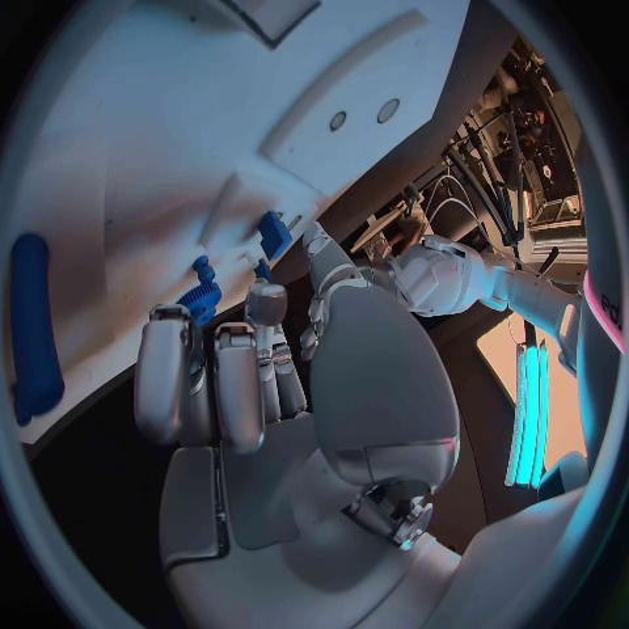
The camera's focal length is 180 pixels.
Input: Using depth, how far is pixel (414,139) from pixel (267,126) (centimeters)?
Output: 25
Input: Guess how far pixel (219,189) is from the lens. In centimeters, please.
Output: 8
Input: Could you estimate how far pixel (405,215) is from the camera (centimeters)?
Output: 127
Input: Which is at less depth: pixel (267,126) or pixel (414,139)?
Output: pixel (267,126)
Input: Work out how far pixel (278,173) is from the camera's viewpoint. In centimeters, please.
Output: 10
